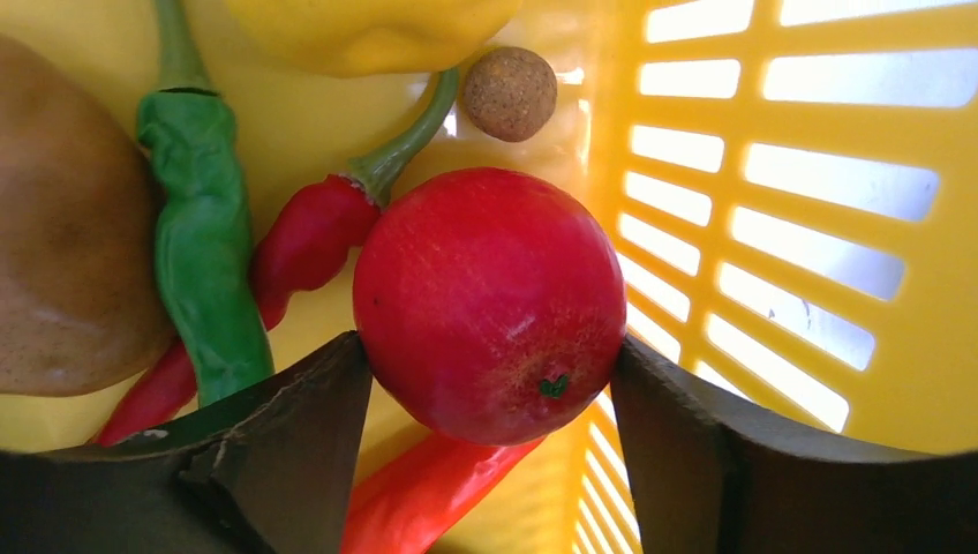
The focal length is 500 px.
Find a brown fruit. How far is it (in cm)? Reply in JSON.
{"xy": [70, 231], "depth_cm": 11.5}
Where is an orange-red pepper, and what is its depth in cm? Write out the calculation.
Pixel: (428, 491)
Edges: (403, 452), (463, 517)
Size in pixels = sqrt((463 - 403)**2 + (517 - 452)**2) = 88 px
True size ~ 3.5 cm
Distance from the camera = focal length * true size / size in pixels = 500 * 3.5 / 88 = 19.9 cm
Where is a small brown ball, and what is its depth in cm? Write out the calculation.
Pixel: (511, 94)
Edges: (476, 127), (543, 60)
Size in pixels = sqrt((543 - 476)**2 + (127 - 60)**2) = 95 px
True size ~ 2.7 cm
Distance from the camera = focal length * true size / size in pixels = 500 * 2.7 / 95 = 14.2 cm
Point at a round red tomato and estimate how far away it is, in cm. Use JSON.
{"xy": [484, 300], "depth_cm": 10.7}
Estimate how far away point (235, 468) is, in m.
0.071
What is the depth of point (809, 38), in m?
0.097
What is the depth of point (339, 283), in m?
0.169
